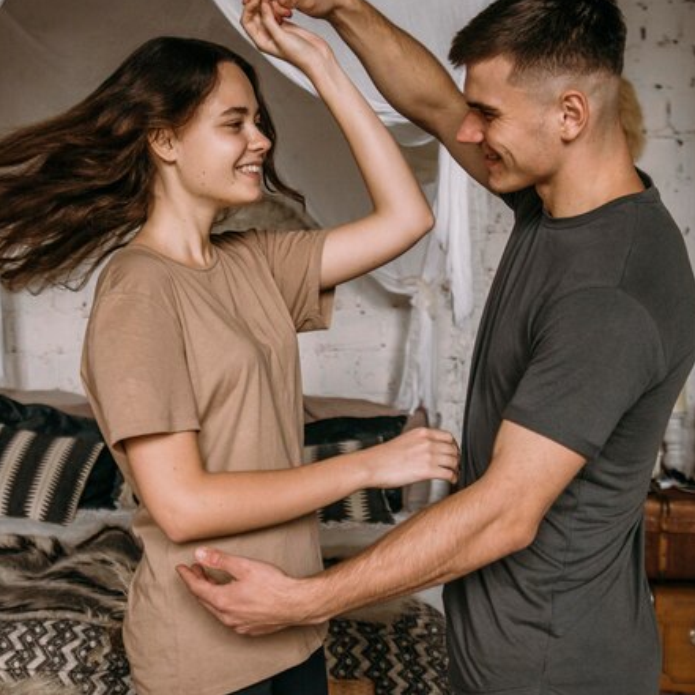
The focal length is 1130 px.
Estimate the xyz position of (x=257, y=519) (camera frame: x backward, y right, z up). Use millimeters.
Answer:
(-1504, -120, -230)

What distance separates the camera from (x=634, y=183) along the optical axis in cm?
160

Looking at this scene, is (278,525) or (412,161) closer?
(278,525)

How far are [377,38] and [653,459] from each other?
2.90 ft

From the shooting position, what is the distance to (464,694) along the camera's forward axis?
5.25ft

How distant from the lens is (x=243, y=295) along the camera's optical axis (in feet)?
5.61

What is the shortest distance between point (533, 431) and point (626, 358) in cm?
15

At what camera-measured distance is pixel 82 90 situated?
4.59 m

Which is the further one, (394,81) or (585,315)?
(394,81)

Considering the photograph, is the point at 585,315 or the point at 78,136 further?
the point at 78,136

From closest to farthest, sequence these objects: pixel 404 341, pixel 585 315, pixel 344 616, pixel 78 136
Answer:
pixel 585 315, pixel 78 136, pixel 344 616, pixel 404 341

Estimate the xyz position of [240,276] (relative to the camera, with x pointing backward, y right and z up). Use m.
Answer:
(-1.73, -0.16, 0.11)

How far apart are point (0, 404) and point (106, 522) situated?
0.81 meters

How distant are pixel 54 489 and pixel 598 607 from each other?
2.81 metres

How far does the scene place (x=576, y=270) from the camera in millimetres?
1486

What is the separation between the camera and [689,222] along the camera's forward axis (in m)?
4.56

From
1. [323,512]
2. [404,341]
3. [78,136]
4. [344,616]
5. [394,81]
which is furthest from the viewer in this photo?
[404,341]

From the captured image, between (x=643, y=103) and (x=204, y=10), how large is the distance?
5.82 feet

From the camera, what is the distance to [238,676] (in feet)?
5.09

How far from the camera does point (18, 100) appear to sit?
468 centimetres

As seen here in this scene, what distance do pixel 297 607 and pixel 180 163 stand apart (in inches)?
26.8

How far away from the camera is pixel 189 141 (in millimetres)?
1687

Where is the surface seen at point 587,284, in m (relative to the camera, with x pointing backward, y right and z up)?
(-1.45, 0.31, 0.08)
